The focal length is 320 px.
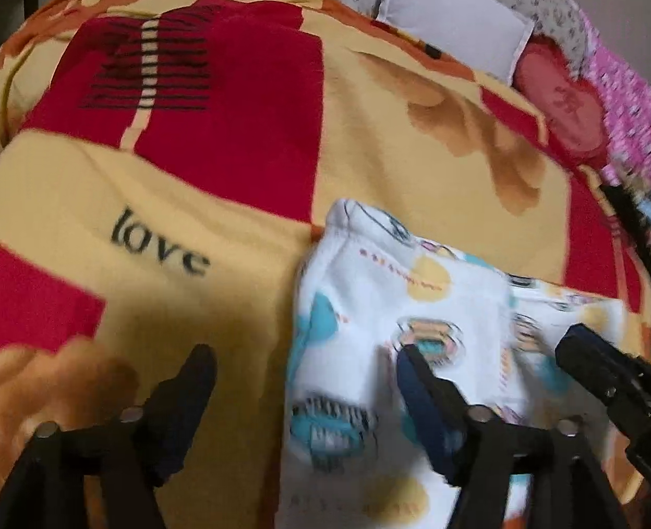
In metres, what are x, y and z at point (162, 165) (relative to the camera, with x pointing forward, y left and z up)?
(0.165, 0.095, 0.059)

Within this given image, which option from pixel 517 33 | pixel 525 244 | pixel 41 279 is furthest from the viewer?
pixel 517 33

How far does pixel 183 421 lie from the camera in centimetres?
7.5

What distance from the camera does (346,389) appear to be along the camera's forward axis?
0.374 feet

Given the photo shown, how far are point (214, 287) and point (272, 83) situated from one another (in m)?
0.138

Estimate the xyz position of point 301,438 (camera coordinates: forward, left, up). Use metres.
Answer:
(0.100, 0.008, -0.061)

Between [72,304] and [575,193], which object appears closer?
[72,304]

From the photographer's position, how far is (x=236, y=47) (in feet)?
0.577

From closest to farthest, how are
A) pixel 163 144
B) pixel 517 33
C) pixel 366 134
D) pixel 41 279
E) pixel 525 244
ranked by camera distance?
pixel 41 279
pixel 163 144
pixel 366 134
pixel 525 244
pixel 517 33

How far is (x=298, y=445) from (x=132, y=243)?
120mm

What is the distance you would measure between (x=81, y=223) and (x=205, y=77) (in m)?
0.127

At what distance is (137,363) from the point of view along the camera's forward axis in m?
0.118

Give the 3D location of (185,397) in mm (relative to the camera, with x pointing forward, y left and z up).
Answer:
(79, 39, -38)

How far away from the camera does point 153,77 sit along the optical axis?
176mm

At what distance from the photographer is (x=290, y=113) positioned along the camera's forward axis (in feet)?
0.628

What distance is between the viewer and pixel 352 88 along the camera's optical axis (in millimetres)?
190

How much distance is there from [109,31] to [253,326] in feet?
0.795

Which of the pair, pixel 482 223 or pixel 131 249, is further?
pixel 482 223

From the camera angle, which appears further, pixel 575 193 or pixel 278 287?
pixel 575 193

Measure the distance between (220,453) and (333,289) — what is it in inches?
3.39

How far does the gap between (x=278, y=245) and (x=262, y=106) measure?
0.097 meters

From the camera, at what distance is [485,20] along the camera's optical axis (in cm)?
51.3

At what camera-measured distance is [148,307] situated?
0.130m
